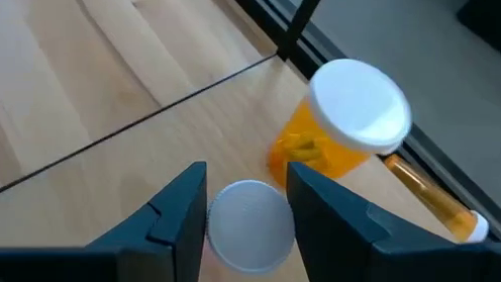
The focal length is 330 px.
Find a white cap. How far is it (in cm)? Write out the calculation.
Pixel: (359, 101)
Edge pixels: (313, 76), (405, 137)
Apparent size = √((405 − 313)² + (137 − 76)²) = 110 px
Real size ≈ 4.6 cm
Depth = focal length × real size / apparent size = 330 × 4.6 / 110 = 13.8 cm
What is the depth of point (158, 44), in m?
0.281
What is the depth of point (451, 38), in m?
1.945
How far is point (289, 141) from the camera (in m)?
0.190
